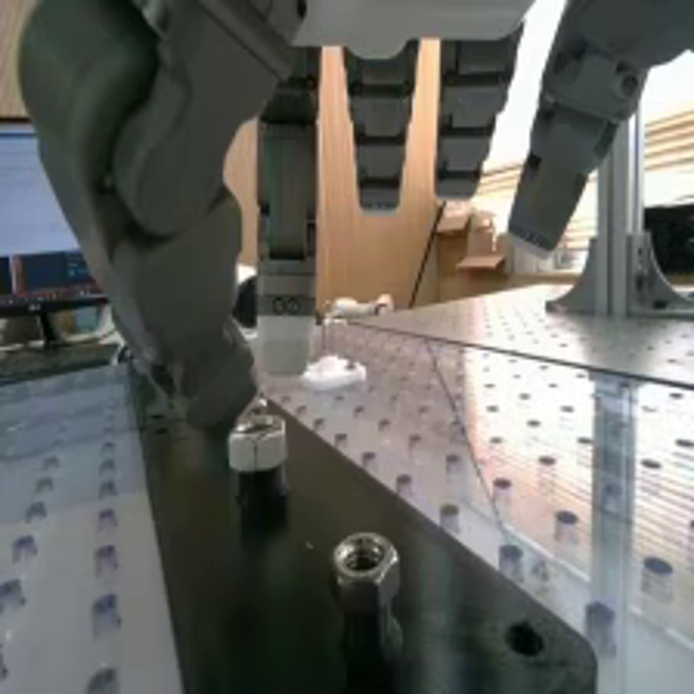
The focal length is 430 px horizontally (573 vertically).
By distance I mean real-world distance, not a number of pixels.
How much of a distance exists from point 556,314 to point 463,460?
33.8cm

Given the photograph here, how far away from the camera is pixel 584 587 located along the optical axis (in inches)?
4.06

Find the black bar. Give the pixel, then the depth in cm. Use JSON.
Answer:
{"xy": [317, 543], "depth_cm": 11.7}

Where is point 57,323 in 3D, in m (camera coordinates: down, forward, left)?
(-0.038, 0.986, 0.689)

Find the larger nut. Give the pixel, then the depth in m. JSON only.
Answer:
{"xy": [258, 444], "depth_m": 0.137}

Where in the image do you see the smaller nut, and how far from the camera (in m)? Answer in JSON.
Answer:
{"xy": [367, 568], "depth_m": 0.086}

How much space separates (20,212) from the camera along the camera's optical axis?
2.946 feet

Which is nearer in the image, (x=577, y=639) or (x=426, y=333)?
(x=577, y=639)

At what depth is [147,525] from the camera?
148 millimetres

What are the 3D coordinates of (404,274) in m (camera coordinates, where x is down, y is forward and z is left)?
(-0.415, 3.287, -0.409)

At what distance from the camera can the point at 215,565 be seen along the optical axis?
112 millimetres

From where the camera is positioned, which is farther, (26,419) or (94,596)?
(26,419)

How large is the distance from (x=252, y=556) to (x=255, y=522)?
0.016m

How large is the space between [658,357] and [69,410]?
395mm

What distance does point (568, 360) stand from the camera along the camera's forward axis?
0.936 ft

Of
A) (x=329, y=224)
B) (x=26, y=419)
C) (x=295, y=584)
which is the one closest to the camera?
(x=295, y=584)

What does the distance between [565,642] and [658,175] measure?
243.3 centimetres

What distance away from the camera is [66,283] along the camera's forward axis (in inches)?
36.43

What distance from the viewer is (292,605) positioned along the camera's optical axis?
0.317ft

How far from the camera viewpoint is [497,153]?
125.68 inches
